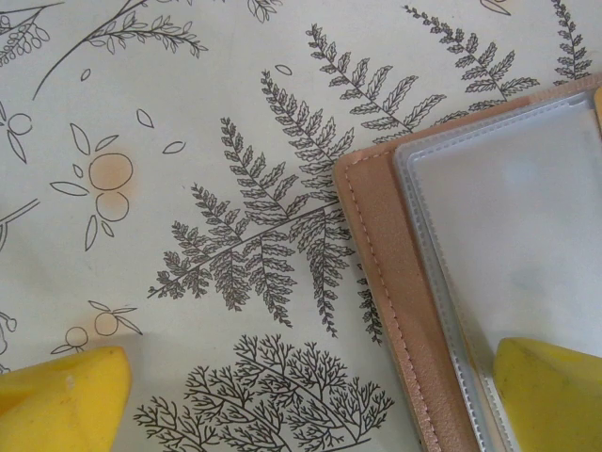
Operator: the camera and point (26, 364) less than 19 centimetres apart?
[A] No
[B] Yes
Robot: [B]
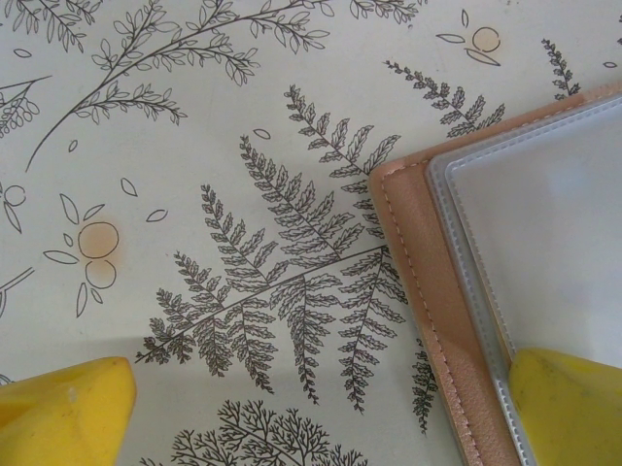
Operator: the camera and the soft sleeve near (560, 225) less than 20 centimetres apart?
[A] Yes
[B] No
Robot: [A]
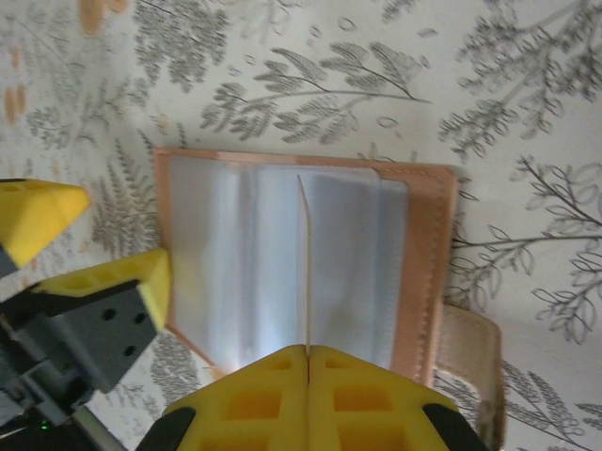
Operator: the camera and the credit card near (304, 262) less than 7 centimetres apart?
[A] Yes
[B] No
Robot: [B]
